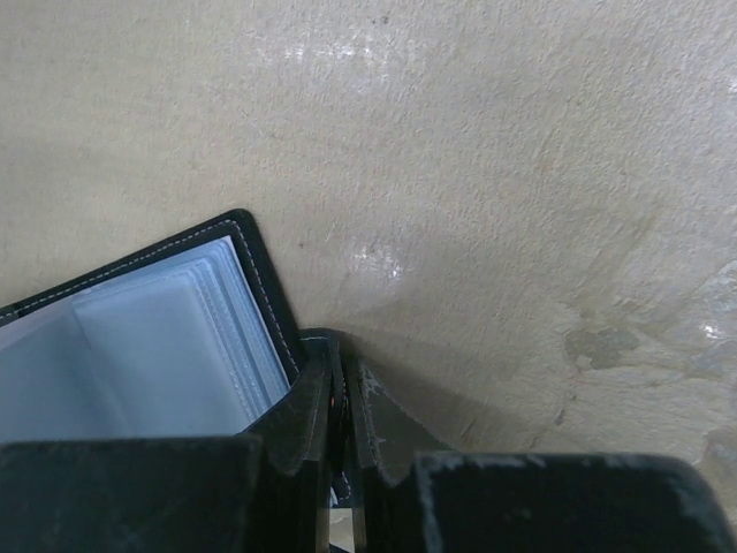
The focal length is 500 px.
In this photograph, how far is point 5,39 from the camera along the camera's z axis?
0.165m

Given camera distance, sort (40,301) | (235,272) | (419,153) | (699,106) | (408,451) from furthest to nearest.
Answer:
1. (40,301)
2. (235,272)
3. (419,153)
4. (699,106)
5. (408,451)

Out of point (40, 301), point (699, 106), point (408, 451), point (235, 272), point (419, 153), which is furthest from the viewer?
point (40, 301)

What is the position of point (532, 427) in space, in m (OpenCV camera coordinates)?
(0.045, 0.041, 0.137)

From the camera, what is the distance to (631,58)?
0.105 metres

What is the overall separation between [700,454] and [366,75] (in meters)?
0.124

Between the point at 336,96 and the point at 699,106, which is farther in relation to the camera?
the point at 336,96

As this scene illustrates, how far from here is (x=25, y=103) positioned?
0.170m

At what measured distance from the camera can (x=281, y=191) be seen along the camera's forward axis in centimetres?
14.4

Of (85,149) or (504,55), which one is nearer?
(504,55)

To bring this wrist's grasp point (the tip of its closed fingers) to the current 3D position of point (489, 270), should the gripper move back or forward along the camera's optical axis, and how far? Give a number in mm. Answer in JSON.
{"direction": "back", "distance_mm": 19}

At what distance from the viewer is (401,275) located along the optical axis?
5.43 inches

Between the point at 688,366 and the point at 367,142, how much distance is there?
0.309ft

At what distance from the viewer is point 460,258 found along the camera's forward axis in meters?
0.131

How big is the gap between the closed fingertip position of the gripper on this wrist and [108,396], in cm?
9.3

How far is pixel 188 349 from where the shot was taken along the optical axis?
0.531 ft

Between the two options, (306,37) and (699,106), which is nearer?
(699,106)

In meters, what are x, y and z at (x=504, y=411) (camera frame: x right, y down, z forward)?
(0.037, 0.037, 0.139)

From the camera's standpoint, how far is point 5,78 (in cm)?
17.1

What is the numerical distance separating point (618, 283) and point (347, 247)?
69 mm

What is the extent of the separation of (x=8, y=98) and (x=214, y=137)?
90 millimetres

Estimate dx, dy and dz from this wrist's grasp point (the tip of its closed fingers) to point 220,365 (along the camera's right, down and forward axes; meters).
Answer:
(-0.040, 0.001, 0.012)

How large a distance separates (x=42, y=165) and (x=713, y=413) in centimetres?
22.0

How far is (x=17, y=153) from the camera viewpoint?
179mm

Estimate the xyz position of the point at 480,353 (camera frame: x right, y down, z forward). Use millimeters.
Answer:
(30, 21, 136)

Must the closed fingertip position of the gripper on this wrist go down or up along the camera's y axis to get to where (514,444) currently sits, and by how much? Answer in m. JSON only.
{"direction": "down", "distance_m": 0.019}
